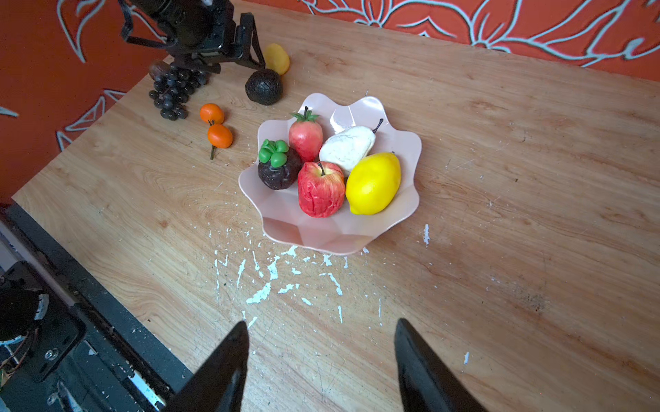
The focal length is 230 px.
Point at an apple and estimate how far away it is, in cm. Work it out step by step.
Pixel: (320, 189)
Edges: (320, 161), (322, 217)
Span in pixels = √((322 - 320)² + (217 - 161)²) = 56 px
True span ≈ 7.3 cm
Distance = focal length × true span / span in pixels = 230 × 7.3 / 56 = 30.0 cm
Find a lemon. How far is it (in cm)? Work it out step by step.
Pixel: (373, 184)
Edges: (346, 183), (400, 183)
Span in pixels = 400 - 346 = 54 px
True span ≈ 7.0 cm
Distance = focal length × true span / span in pixels = 230 × 7.0 / 54 = 29.8 cm
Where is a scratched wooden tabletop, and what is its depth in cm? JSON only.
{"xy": [499, 178], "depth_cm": 35.2}
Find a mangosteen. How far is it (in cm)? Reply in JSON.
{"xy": [279, 171], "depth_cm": 31.4}
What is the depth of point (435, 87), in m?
0.447
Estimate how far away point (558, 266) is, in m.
0.292
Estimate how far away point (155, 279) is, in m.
0.350
